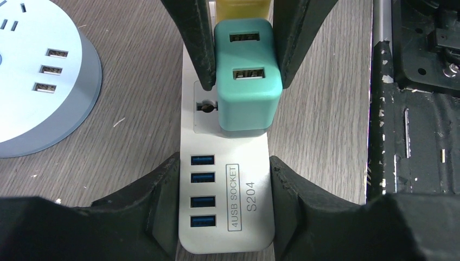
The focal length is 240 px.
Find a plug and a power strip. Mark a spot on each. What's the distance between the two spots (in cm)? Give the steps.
Plug: at (248, 74), depth ≈ 9.4 cm
Power strip: at (225, 203), depth ≈ 11.8 cm
Difference in the image plane ≈ 6.0 cm
Depth difference = 11.8 − 9.4 = 2.4 cm
Total distance = √(difference in the image plane² + depth difference²) = √(6.0² + 2.4²) = 6.5 cm
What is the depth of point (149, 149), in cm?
15.9
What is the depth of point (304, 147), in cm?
16.3
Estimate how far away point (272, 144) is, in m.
0.163
